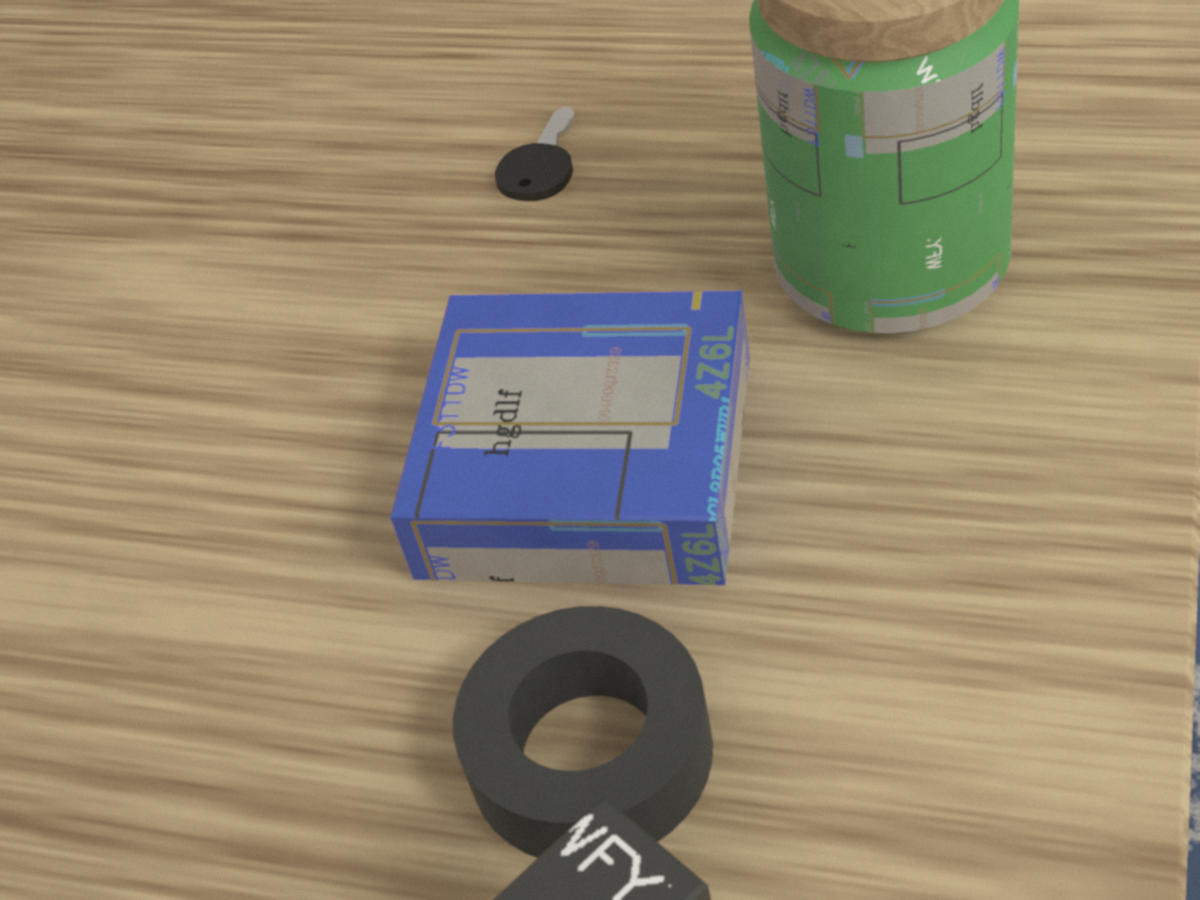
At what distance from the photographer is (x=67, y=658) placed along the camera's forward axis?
45.6 cm

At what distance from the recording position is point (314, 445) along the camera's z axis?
0.493 m

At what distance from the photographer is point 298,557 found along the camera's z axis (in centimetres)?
46.7

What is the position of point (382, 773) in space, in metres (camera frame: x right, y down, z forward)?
(-0.051, 0.076, 0.419)

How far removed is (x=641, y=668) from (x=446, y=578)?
7.1 centimetres

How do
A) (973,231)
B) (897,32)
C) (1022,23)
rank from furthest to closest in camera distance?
(1022,23) → (973,231) → (897,32)

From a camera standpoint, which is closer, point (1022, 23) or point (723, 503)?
point (723, 503)

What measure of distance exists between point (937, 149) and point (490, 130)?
0.186 m

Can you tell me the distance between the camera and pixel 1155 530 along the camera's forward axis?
0.432 metres

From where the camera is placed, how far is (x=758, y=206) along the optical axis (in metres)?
0.532

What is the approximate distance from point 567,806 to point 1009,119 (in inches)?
8.11

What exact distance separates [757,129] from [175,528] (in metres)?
0.218

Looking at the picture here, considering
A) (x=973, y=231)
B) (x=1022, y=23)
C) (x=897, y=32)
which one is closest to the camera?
(x=897, y=32)

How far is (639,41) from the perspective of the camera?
0.596m

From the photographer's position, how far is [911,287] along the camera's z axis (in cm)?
46.8

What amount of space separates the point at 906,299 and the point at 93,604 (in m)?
0.230

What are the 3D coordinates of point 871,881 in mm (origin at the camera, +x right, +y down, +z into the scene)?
(59, 93, 382)

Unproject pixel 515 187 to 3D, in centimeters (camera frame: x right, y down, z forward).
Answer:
(-2.6, -8.1, 54.9)

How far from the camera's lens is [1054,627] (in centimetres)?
41.8

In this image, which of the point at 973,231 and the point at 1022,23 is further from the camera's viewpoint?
the point at 1022,23

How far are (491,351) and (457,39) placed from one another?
0.186 metres

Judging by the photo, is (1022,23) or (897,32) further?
(1022,23)

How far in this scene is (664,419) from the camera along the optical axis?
443mm
